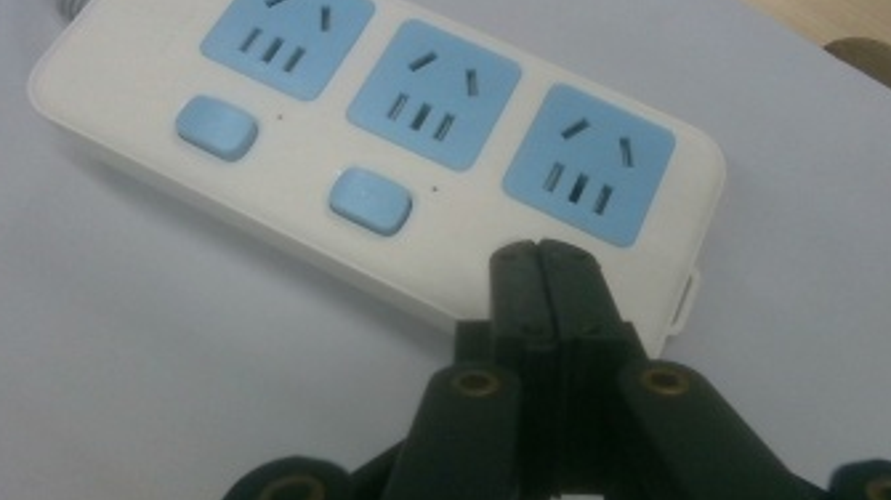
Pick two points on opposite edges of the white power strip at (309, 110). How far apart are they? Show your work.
Real span ≈ 16.7 cm
Endpoints: (85, 11), (695, 282)
Span in the image = sqrt((695 - 85)^2 + (282 - 11)^2) = 667 px
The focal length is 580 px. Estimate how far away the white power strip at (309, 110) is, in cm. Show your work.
Depth = focal length * real span / span in the image = 580 * 16.7 / 667 = 14.5 cm
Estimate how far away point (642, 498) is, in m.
0.066
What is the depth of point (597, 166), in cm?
14.2
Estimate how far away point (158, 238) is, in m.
0.161
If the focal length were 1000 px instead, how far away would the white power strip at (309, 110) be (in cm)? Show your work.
Depth = focal length * real span / span in the image = 1000 * 16.7 / 667 = 25.0 cm
